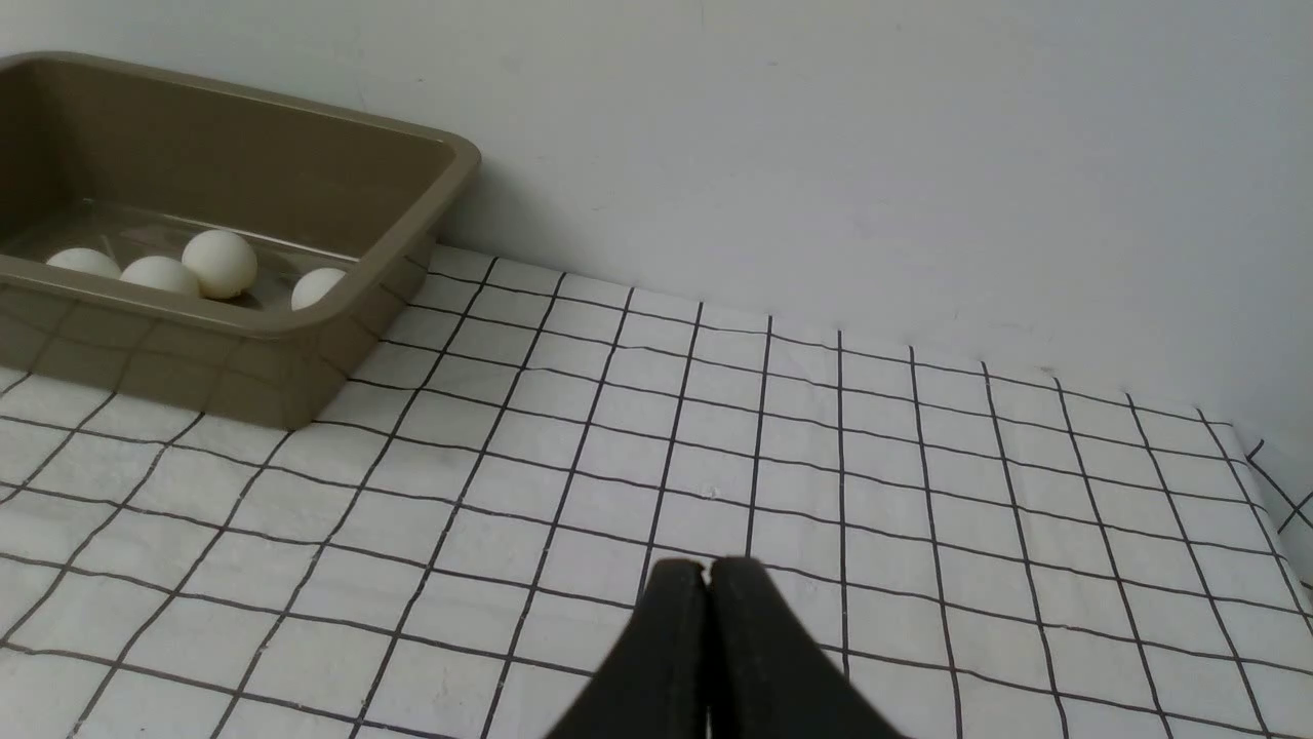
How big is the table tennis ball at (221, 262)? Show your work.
Physical size ≈ 4.0 cm
Endpoints: (203, 232), (240, 292)
Size in pixels = √((240 - 203)² + (292 - 232)²) = 70 px
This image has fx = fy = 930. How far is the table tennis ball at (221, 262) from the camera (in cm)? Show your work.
Distance from the camera = focal length · physical size / size in pixels = 930 · 4.0 / 70 = 53.1 cm
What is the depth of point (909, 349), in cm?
62.6
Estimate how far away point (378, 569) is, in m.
0.421
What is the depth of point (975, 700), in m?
0.411
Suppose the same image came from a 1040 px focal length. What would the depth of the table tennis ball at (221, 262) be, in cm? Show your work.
Distance from the camera = focal length · physical size / size in pixels = 1040 · 4.0 / 70 = 59.4 cm
